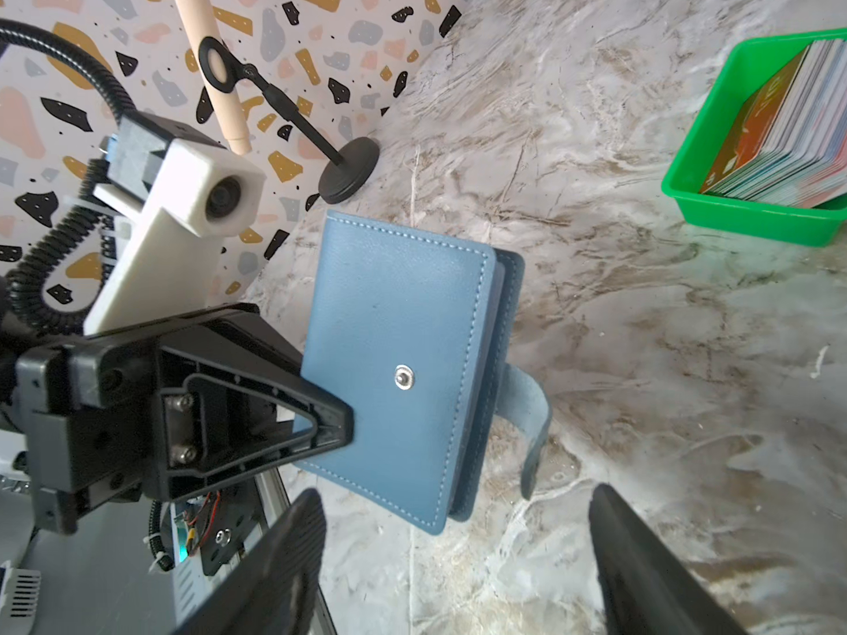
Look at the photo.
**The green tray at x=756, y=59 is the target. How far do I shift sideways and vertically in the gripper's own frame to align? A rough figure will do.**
Right by 0.21m; up by 0.10m.

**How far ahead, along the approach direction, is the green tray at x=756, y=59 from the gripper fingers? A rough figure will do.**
0.25m.

